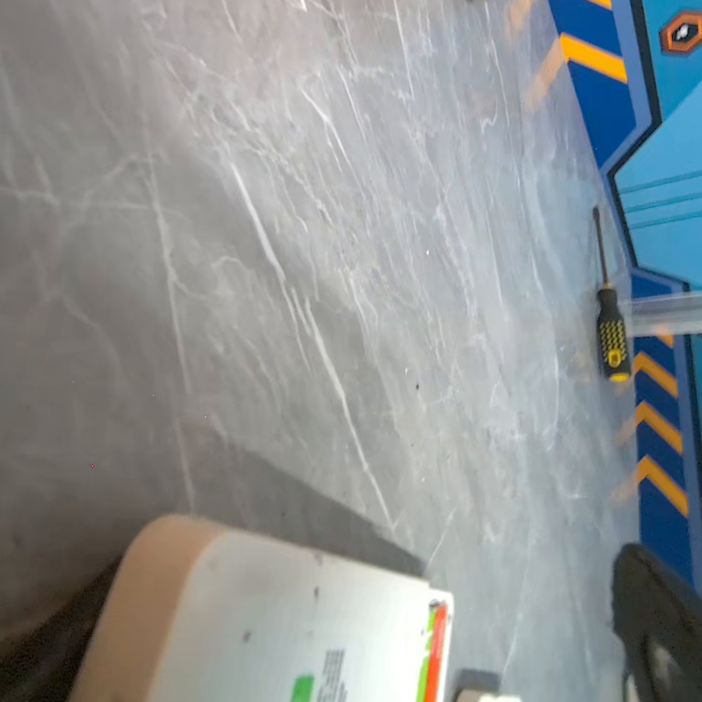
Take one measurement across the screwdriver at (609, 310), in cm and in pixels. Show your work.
True span ≈ 20.0 cm
Endpoints: (596, 206), (618, 382)
Span in the image = √((618 - 596)² + (382 - 206)²) = 177 px
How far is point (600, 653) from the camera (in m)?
0.39
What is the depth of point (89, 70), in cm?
9.9
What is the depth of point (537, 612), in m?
0.28
